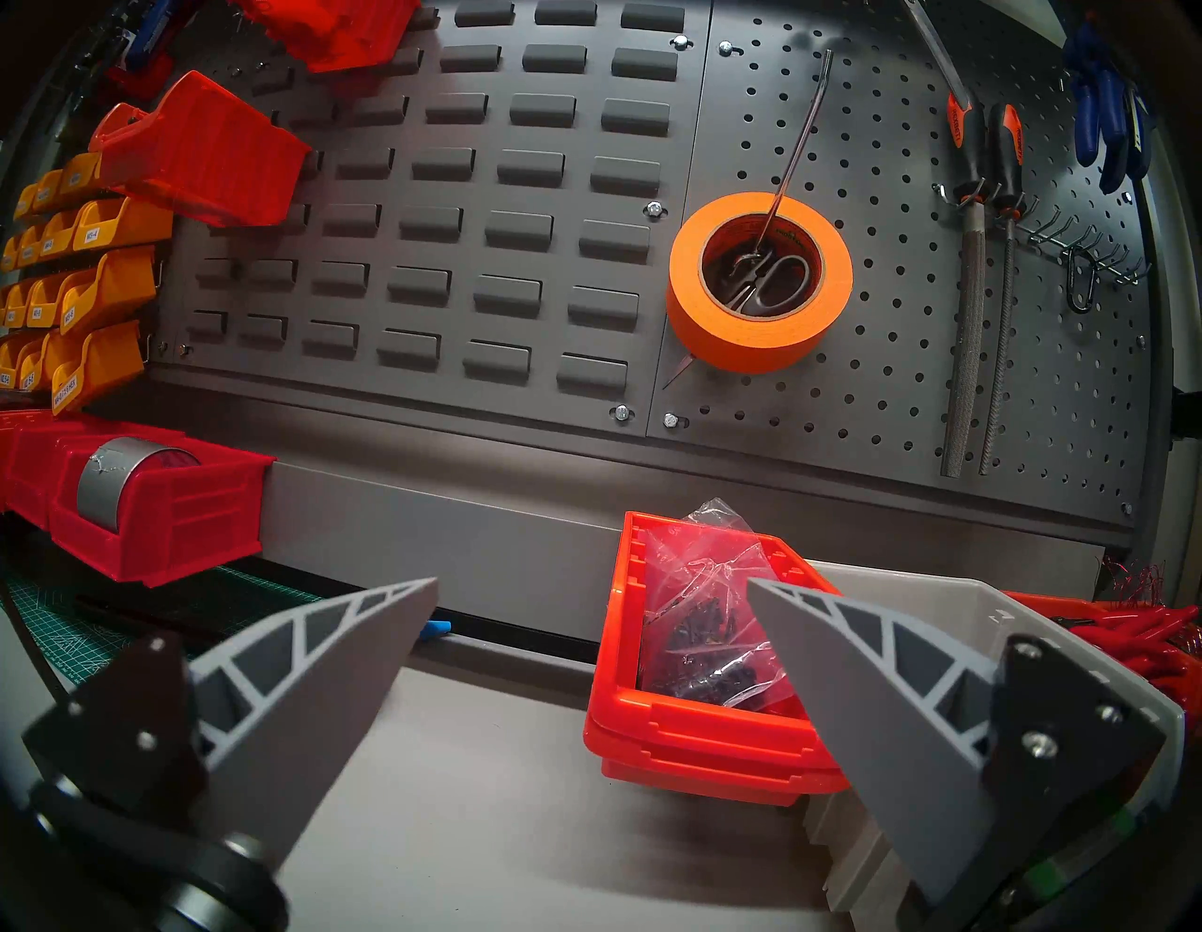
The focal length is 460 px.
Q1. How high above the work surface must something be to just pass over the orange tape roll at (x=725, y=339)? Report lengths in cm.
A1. 37.9

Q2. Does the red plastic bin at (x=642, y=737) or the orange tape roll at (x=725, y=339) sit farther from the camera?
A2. orange tape roll

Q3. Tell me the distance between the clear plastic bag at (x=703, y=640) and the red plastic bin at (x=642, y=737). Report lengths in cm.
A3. 7.2

